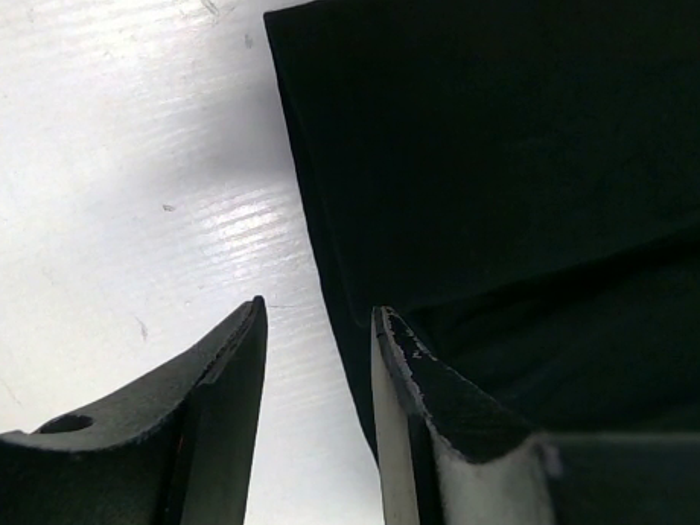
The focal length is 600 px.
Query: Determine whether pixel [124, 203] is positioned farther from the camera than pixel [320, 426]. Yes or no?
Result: No
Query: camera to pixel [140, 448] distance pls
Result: About 6.2 centimeters
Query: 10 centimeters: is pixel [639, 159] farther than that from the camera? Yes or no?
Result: Yes
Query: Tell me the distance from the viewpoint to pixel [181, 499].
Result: About 7.6 centimeters
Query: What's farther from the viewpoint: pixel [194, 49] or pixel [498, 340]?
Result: Pixel [498, 340]
